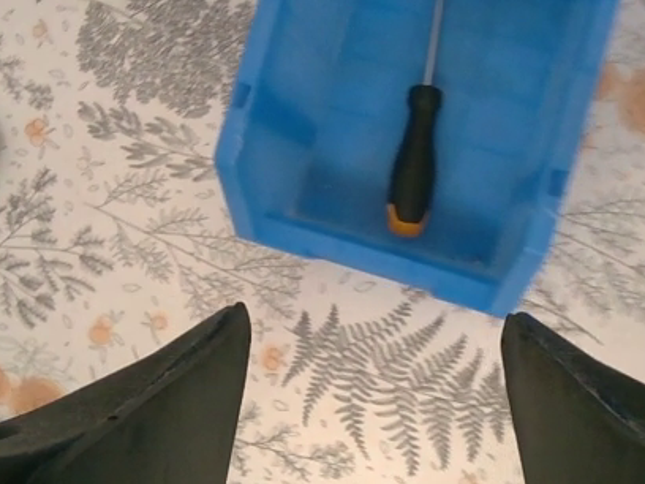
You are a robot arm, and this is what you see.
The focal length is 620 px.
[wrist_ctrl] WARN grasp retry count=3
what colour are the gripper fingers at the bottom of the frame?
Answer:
The gripper fingers are black.
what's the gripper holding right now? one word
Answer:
Nothing
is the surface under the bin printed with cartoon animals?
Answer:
No, ferns and other plants.
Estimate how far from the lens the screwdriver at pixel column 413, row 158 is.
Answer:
About 351 millimetres
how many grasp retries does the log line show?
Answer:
3 retries
